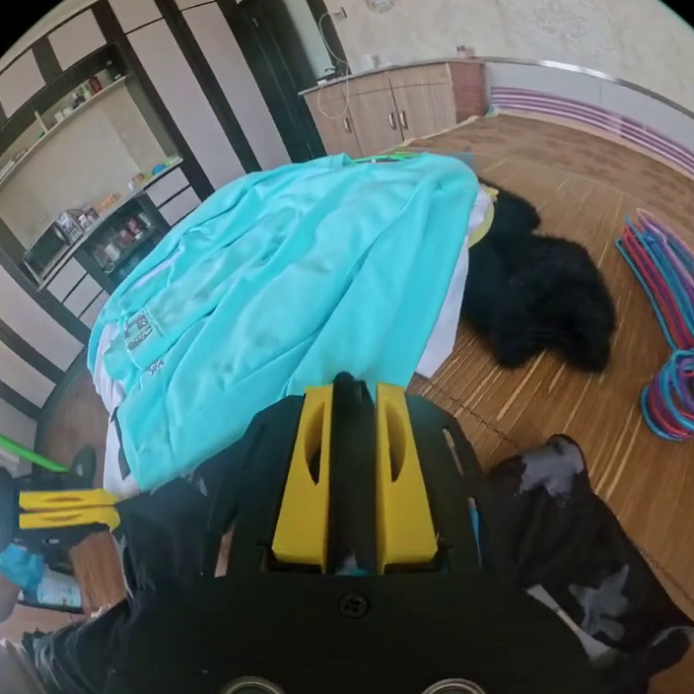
(1) How much distance separates the camera from point (x=317, y=185)? Roughly is fine.
Solution: ~16 inches
(2) Range to point (x=171, y=248)? Roughly is fine.
Solution: ~19 inches
(3) How far off is point (x=416, y=364) from whoever took this picture? Roughly is fine.
Solution: ~9 inches
(4) Point (x=158, y=366) — depth? Roughly is fine.
Solution: ~11 inches
